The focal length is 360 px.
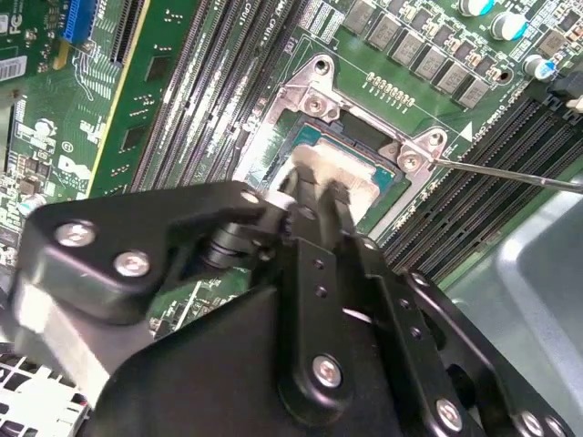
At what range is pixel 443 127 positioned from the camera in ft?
0.48

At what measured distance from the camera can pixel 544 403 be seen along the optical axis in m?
0.09

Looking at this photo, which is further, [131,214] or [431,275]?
[431,275]

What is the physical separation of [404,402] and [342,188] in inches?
3.94

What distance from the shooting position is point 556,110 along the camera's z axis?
129 mm

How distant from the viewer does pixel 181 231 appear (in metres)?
0.09

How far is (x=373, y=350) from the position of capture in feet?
0.27

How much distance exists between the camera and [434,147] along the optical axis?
0.15 m

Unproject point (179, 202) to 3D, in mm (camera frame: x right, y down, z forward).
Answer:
(-28, -4, 91)

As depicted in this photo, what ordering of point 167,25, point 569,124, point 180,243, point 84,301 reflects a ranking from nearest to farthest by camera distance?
point 84,301 < point 180,243 < point 167,25 < point 569,124

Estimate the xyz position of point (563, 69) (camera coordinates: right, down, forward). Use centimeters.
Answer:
(9.8, -5.3, 12.8)

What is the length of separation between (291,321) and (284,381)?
12mm

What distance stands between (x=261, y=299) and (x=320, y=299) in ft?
0.04

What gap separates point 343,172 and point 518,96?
0.241 feet

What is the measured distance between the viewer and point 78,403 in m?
0.24

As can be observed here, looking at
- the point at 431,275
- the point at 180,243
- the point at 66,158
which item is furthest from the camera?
the point at 431,275

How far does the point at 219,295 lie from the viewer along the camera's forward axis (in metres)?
0.21

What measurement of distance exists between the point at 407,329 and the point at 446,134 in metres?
0.10

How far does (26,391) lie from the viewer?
0.746 feet

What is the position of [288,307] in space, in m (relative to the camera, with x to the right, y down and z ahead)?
(0.000, 0.019, 0.077)

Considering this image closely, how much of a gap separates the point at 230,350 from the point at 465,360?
0.07 metres

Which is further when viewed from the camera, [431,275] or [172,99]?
[431,275]

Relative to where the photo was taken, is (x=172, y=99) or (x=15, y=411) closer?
(x=172, y=99)
